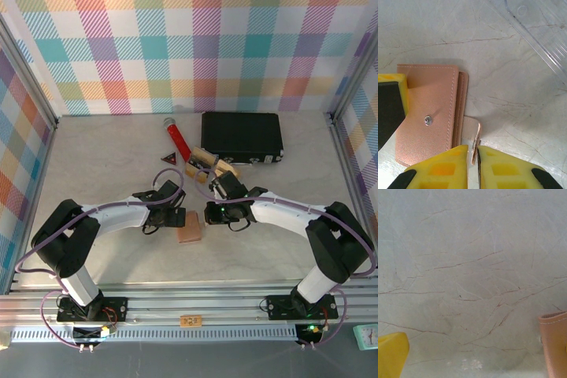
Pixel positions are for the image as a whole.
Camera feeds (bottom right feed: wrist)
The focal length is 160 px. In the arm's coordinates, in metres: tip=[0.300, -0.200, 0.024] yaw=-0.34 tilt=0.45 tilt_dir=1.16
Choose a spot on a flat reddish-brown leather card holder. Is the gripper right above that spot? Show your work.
Flat reddish-brown leather card holder: pixel (557, 333)
Where the gripper would land: (487, 336)
Error right in the image ≈ 0.042 m
Error up in the image ≈ 0.004 m
Image right, in the arm's axes = (cos(yaw), sin(yaw)) = (cos(-0.34), sin(-0.34)) = (0.943, -0.333)
Image up, in the arm's axes = (-sin(yaw), cos(yaw)) = (0.333, 0.943)
Move = error right × image right + error up × image up = 0.042 × (0.943, -0.333) + 0.004 × (0.333, 0.943) = (0.041, -0.010) m
Target = tip + move = (0.300, -0.200) + (0.041, -0.010) = (0.341, -0.210) m
Distance to move = √(0.041² + (-0.010)²) = 0.042 m
Lined up (within 0.02 m)? 0.042 ≥ 0.02, so no
